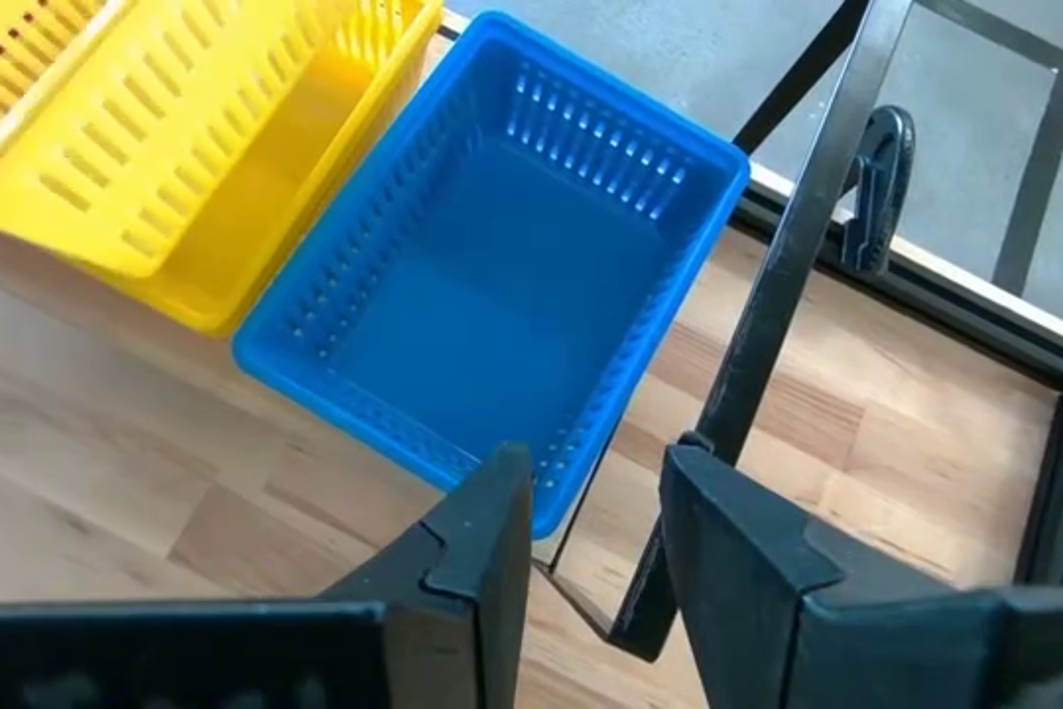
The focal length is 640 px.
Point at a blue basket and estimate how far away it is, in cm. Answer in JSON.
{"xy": [487, 296], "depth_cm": 28.5}
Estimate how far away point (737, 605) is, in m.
0.074
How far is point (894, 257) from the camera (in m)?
0.337
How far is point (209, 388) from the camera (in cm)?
29.7
